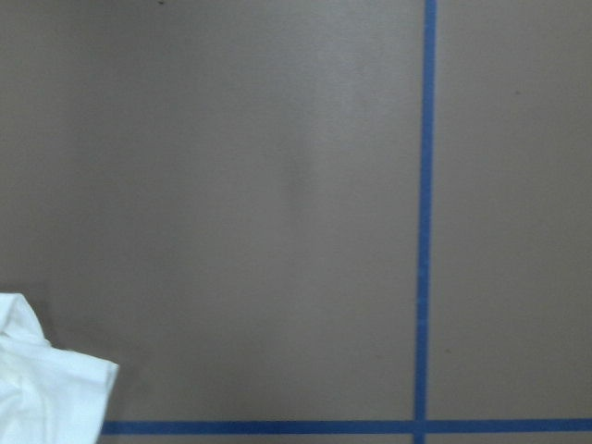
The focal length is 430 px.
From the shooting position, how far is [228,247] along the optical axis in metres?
0.33

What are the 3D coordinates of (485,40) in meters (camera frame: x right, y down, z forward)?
(0.156, -0.150, 0.355)

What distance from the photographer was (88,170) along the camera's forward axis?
0.32m

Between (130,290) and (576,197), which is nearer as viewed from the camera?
(130,290)

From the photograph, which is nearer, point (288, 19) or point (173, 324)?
point (173, 324)

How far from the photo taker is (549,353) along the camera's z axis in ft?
1.11

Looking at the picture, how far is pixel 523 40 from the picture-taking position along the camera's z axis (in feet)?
1.17

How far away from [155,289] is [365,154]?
0.631 feet

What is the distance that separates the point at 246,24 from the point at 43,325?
275mm

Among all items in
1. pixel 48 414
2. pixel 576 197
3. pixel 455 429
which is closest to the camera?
pixel 48 414

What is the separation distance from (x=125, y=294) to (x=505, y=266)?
295mm

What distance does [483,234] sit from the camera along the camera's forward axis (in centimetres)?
34.2

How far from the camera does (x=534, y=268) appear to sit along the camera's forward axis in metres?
0.34

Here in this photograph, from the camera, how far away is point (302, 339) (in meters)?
0.33

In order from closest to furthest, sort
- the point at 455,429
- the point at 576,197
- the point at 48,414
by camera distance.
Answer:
the point at 48,414
the point at 455,429
the point at 576,197

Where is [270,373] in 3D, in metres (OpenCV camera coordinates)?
(-0.020, 0.114, 0.320)

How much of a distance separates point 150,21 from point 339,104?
0.532 feet

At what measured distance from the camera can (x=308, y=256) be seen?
13.00 inches

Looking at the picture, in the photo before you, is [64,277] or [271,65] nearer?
[64,277]

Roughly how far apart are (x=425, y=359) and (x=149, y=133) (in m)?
0.28

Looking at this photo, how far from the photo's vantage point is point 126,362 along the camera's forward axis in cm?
31.2

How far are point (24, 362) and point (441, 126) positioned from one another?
0.36 meters

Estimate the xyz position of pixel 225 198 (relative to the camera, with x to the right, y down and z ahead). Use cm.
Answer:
(-5.5, -1.7, 32.9)
